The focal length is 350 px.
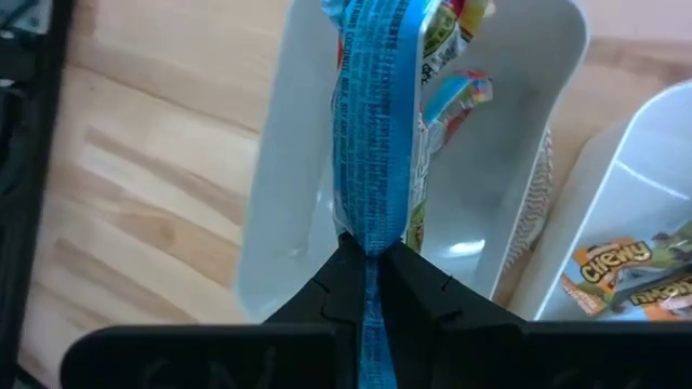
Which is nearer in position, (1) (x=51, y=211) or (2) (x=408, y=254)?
(2) (x=408, y=254)

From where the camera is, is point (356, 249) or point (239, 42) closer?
point (356, 249)

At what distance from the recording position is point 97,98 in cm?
35.4

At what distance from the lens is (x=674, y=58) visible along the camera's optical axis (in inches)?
7.75

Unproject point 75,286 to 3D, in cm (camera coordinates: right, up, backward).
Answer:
(-29.9, -10.6, -38.7)

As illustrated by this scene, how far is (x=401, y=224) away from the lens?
0.299 ft

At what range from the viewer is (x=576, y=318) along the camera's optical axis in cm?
20.4

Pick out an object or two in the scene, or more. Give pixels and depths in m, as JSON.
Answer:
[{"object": "grey bin", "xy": [282, 217], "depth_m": 0.229}, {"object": "bright blue granola bar", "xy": [373, 120], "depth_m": 0.084}]

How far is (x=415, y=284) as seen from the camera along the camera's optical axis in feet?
0.235

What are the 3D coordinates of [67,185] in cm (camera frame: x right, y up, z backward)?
(-30.2, 0.7, -38.0)

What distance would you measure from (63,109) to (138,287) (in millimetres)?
208

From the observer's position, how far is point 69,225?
38.4cm

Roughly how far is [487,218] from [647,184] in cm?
8.9

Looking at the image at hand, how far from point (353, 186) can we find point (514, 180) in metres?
0.155

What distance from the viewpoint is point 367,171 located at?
0.087 m

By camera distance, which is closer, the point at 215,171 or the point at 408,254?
the point at 408,254

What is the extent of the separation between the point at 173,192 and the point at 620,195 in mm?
345

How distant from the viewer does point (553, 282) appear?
154 mm
